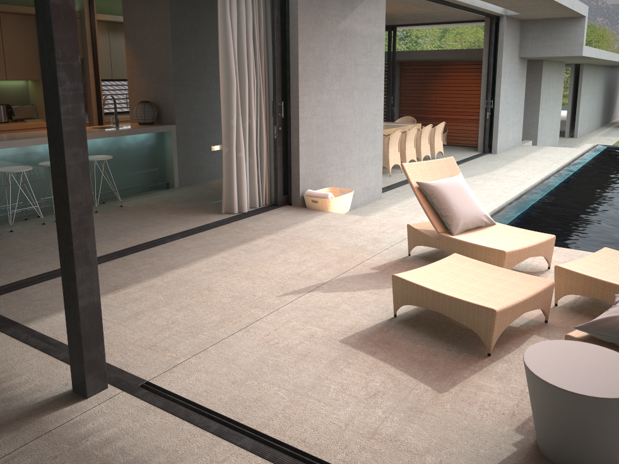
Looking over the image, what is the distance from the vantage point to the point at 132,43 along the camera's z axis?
7970 mm

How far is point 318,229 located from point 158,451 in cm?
366

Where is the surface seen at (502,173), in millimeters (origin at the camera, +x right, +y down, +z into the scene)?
(3811, -1164, 10912)

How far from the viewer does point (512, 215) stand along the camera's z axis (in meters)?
7.68

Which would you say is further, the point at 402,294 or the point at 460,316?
the point at 402,294

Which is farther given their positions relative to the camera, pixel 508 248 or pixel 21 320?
pixel 508 248

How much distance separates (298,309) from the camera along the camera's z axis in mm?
3924

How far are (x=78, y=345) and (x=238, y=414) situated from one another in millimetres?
854

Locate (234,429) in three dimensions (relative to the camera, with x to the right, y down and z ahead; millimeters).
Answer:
(-342, 894, 2622)

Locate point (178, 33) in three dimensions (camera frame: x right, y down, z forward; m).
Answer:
(-1.82, -2.76, 7.60)

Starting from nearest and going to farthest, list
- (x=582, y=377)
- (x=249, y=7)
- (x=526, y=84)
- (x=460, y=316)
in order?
(x=582, y=377) < (x=460, y=316) < (x=249, y=7) < (x=526, y=84)

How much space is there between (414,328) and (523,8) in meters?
10.1

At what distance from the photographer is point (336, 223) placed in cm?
613

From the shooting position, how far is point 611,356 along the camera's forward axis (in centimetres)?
244

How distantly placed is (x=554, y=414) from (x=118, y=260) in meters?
3.81

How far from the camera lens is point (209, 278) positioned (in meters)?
4.52

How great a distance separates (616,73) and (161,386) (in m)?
33.9

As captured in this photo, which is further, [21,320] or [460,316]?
[21,320]

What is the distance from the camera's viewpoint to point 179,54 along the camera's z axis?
7.67 metres

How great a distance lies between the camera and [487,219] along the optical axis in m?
4.90

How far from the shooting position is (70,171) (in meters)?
2.55

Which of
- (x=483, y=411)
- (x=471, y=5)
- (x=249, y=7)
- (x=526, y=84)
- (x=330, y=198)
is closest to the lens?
(x=483, y=411)

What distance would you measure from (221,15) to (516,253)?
3948 millimetres
